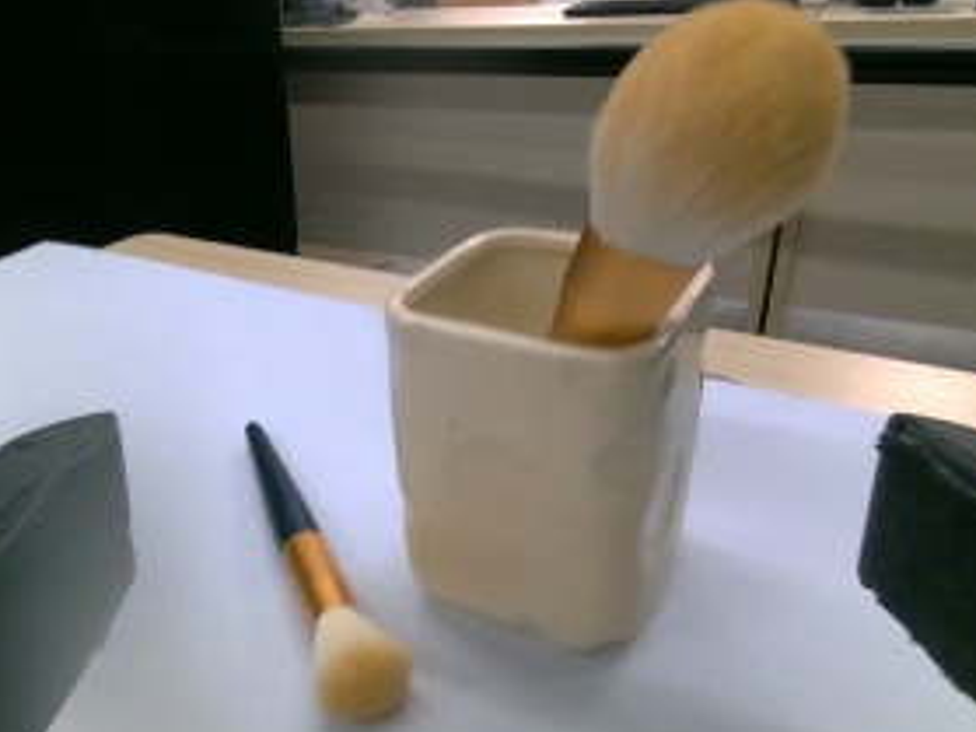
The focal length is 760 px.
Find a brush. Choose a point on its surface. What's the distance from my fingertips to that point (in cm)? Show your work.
Where the fingertips would meet: at (485, 431), depth ≈ 11.2 cm
Brush: at (718, 134), depth ≈ 14.2 cm
Ahead = object depth - fingertip depth = 14.2 - 11.2 = 3.0 cm
Right of the fingertips ≈ 4.6 cm
Down from the fingertips ≈ -5.4 cm
Total distance = sqrt(ahead^2 + right^2 + down^2) = sqrt(3.0^2 + 4.6^2 + (-5.4)^2) = 7.7 cm
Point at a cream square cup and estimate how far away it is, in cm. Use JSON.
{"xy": [547, 425], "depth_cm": 19.8}
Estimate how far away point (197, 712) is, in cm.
23.0
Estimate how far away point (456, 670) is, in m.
0.238
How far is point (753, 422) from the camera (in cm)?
34.6
